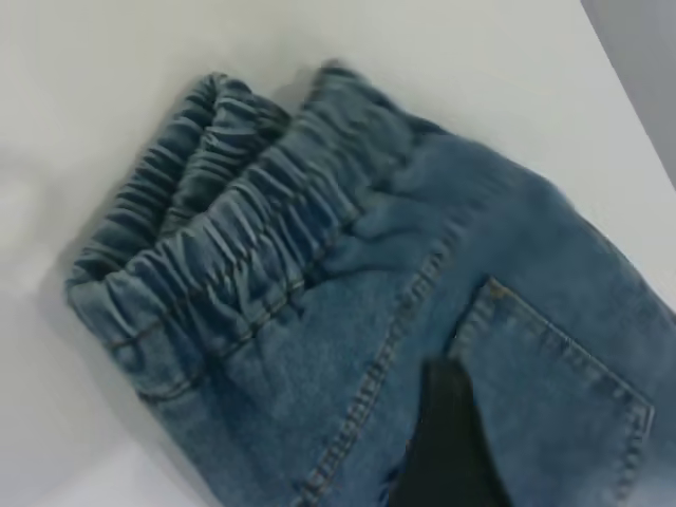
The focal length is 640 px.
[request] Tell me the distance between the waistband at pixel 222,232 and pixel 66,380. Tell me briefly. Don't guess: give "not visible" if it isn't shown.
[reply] About 6.9 cm.
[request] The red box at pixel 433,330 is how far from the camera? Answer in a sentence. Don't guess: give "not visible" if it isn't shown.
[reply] not visible
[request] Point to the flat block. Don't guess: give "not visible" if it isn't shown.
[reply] not visible
